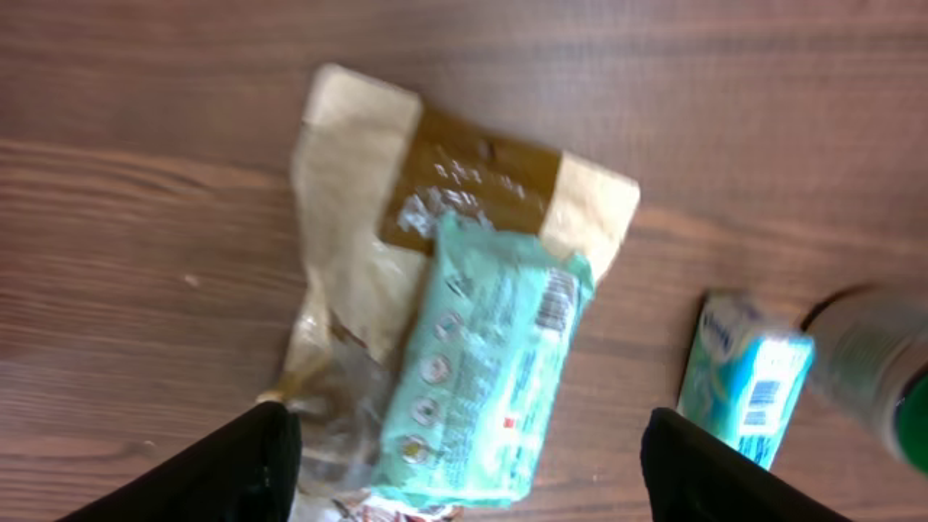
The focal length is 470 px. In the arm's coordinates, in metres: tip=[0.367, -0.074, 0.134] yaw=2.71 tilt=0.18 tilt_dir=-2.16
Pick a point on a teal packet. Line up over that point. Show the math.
Teal packet: at (508, 296)
Spot straight below the gripper: (456, 282)
Error right in the image ≈ 0.021 m
Error up in the image ≈ -0.008 m
Image right, in the arm's axes = (cos(yaw), sin(yaw)) = (cos(2.71), sin(2.71)) = (-0.908, 0.418)
Image up, in the arm's axes = (-sin(yaw), cos(yaw)) = (-0.418, -0.908)
Move = error right × image right + error up × image up = 0.021 × (-0.908, 0.418) + (-0.008) × (-0.418, -0.908) = (-0.016, 0.016) m
Target = tip + move = (0.367, -0.074) + (-0.016, 0.016) = (0.351, -0.058) m
Distance to move = √((-0.016)² + 0.016²) = 0.023 m
Lined up before moving (within 0.02 m)? 0.023 ≥ 0.02, so no
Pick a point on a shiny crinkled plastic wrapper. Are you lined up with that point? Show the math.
Shiny crinkled plastic wrapper: at (398, 164)
Spot straight below the gripper: (456, 282)
Error right in the image ≈ -0.024 m
Error up in the image ≈ 0.043 m
Image right, in the arm's axes = (cos(yaw), sin(yaw)) = (cos(2.71), sin(2.71)) = (-0.908, 0.418)
Image up, in the arm's axes = (-sin(yaw), cos(yaw)) = (-0.418, -0.908)
Move = error right × image right + error up × image up = -0.024 × (-0.908, 0.418) + 0.043 × (-0.418, -0.908) = (0.004, -0.049) m
Target = tip + move = (0.367, -0.074) + (0.004, -0.049) = (0.371, -0.123) m
Distance to move = √(0.004² + (-0.049)²) = 0.049 m
Lined up (within 0.02 m)? 0.049 ≥ 0.02, so no
